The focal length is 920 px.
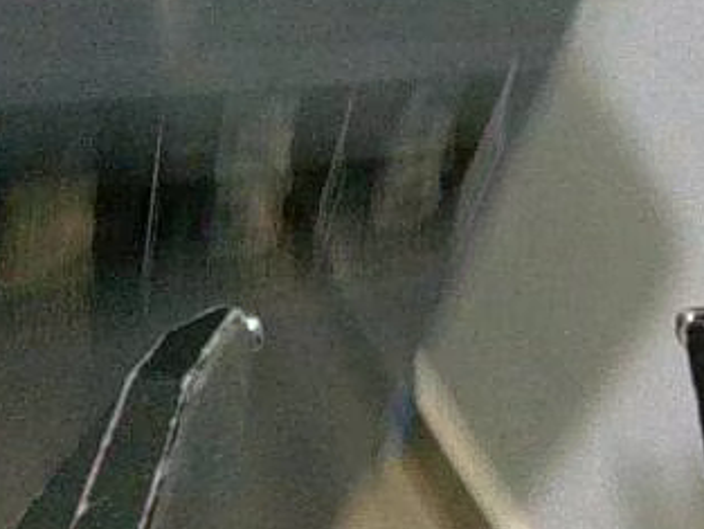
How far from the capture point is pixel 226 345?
0.331 ft

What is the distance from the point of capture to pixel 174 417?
8.5 cm

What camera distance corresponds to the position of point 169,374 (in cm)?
9.2

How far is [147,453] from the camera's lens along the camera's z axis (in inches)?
3.17

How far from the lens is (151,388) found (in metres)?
0.090

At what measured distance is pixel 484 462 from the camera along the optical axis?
0.945 m

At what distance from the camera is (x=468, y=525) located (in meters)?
0.926

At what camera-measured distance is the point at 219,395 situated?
0.097 m

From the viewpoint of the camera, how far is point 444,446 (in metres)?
0.953
